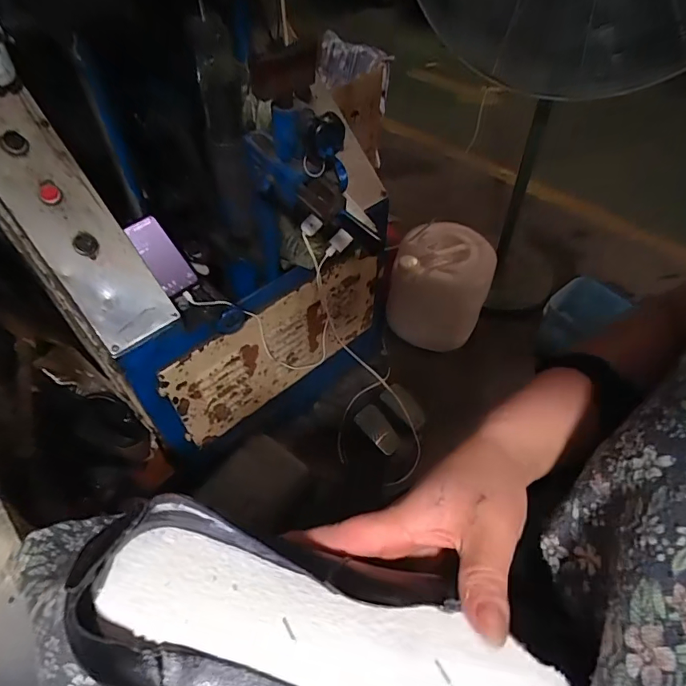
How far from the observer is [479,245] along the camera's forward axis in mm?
1409

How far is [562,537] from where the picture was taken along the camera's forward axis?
10.62 inches

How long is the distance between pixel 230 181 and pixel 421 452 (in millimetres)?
845

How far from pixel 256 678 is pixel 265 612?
0.079 feet

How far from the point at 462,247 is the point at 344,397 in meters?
0.575

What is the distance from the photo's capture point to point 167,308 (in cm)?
78.3

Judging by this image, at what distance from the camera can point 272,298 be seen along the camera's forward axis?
3.003ft

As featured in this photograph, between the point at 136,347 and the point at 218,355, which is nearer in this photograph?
the point at 136,347

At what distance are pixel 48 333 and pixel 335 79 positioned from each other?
39.42 inches

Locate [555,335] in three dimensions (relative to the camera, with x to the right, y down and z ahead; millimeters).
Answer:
(689, -25, 1494)

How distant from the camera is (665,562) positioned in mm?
192

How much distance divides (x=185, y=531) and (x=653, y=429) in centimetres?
23.5

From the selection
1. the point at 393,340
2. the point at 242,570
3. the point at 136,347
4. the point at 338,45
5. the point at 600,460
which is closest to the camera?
the point at 242,570

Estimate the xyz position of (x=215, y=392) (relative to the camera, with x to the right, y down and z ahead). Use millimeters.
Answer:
(-265, 102, 957)

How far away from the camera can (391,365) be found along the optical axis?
4.810 ft

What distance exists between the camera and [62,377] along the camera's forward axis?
1.048 meters

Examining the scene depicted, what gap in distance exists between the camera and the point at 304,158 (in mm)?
625

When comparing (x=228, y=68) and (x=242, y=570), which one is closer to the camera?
(x=242, y=570)

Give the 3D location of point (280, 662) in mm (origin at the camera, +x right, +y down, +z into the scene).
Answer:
(-27, 138, 199)

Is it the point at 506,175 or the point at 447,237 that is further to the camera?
the point at 506,175

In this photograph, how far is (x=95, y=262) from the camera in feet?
2.441

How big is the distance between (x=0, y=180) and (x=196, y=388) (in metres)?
0.457

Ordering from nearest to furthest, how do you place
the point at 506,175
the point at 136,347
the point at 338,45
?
the point at 136,347, the point at 338,45, the point at 506,175
